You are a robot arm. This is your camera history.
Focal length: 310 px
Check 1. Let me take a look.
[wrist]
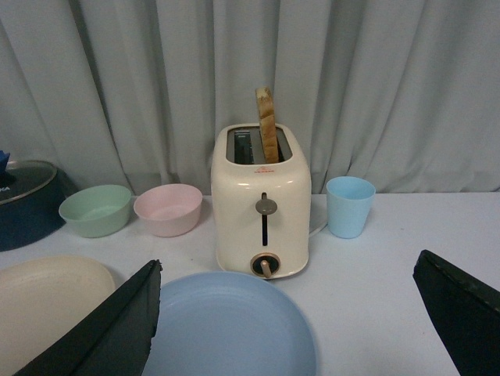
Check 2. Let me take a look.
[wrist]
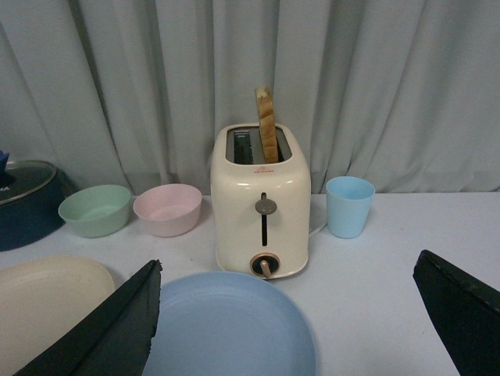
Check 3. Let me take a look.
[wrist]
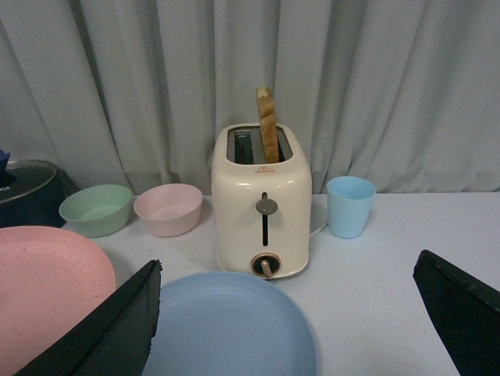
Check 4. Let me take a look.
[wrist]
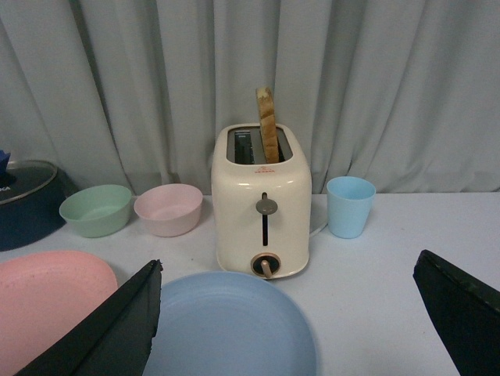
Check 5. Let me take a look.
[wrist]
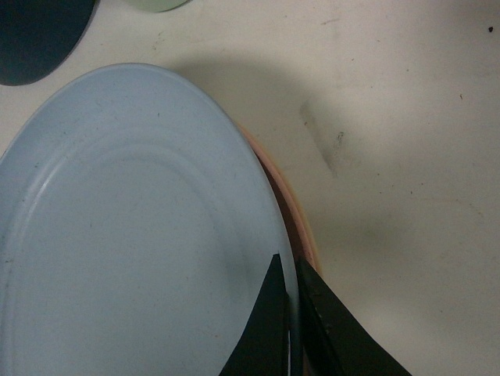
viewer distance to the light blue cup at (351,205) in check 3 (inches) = 18.4
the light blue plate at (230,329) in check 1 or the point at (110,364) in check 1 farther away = light blue plate at (230,329) in check 1
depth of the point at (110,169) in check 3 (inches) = 23.4
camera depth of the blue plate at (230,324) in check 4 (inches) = 14.7
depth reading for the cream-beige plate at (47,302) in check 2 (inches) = 16.0
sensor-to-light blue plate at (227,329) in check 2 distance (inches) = 14.4
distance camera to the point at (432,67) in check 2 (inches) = 19.2
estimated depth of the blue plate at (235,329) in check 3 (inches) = 14.4
